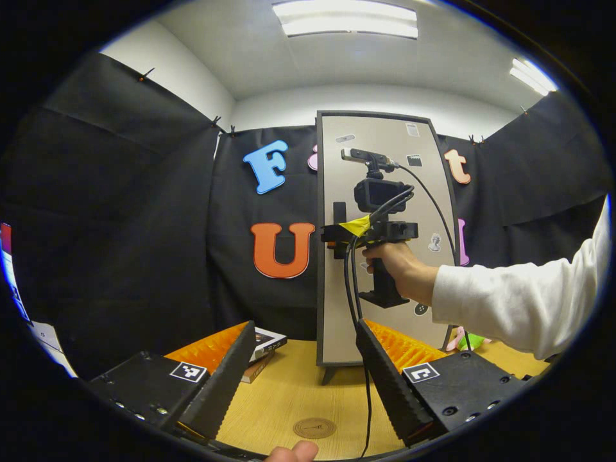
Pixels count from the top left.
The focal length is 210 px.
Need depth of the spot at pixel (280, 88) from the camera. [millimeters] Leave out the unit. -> 1718
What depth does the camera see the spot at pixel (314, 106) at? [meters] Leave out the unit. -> 1.580
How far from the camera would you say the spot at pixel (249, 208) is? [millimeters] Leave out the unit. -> 1023
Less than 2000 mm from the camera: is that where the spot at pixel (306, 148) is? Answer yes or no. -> yes
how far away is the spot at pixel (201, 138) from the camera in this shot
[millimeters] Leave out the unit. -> 924
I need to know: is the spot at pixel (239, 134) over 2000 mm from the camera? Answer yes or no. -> no
